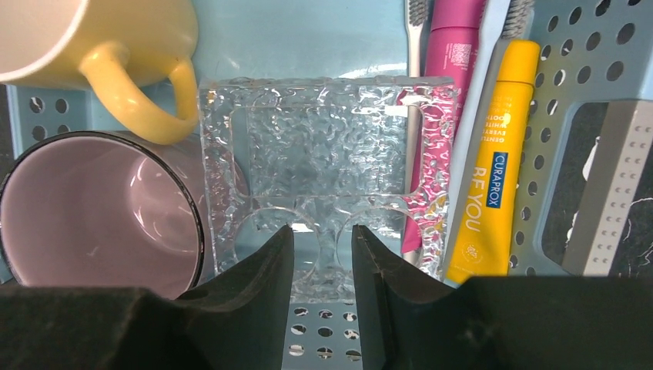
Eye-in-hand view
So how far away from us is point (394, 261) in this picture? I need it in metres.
0.097m
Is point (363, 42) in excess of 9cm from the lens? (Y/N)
Y
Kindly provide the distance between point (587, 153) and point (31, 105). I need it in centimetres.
27.6cm
